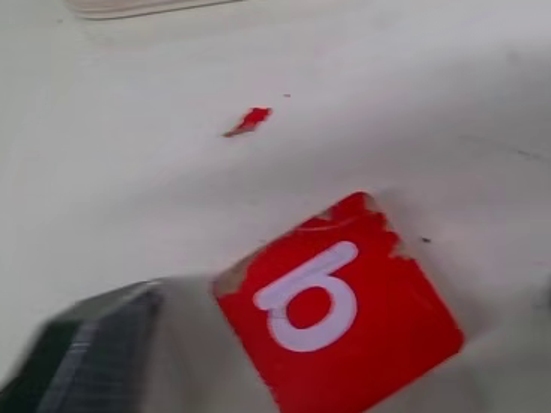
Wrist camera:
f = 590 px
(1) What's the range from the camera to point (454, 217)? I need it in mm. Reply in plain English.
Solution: The range from the camera to point (454, 217) is 108 mm.
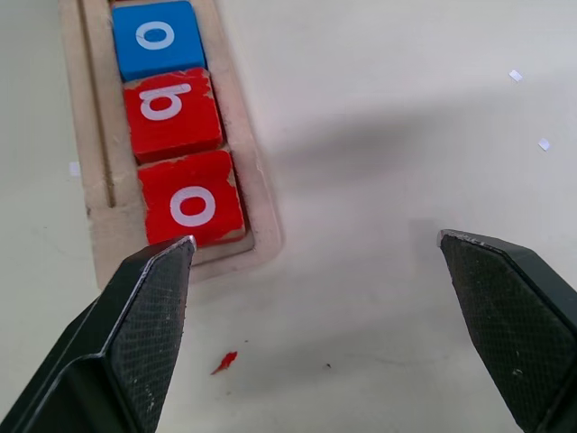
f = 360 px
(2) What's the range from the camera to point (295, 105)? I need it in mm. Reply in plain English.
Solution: The range from the camera to point (295, 105) is 145 mm.
